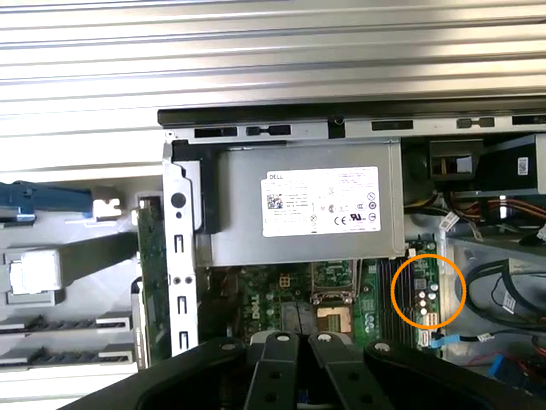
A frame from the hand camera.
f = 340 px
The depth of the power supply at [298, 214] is 22.3 cm.
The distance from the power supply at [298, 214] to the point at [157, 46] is 28.1 cm.
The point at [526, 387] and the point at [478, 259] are 12.9 cm apart.
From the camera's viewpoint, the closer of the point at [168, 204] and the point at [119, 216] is the point at [168, 204].
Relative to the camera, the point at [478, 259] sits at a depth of 37.8 cm.
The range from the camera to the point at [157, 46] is 37.5 cm.
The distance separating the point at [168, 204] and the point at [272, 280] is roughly 18.9 cm.
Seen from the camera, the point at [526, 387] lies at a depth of 32.4 cm.
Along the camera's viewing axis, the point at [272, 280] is 36.5 cm out.
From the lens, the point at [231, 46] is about 37.5 cm away.
